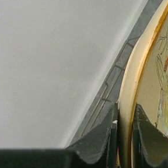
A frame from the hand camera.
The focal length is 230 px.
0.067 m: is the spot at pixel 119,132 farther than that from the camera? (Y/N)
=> Y
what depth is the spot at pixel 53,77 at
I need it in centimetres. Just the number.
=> 57.6
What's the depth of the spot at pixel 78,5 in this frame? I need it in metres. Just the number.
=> 0.528
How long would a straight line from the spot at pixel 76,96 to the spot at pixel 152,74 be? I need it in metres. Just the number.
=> 0.481
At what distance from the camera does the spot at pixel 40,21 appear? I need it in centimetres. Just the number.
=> 49.3
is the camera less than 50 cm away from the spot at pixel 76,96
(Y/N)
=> N
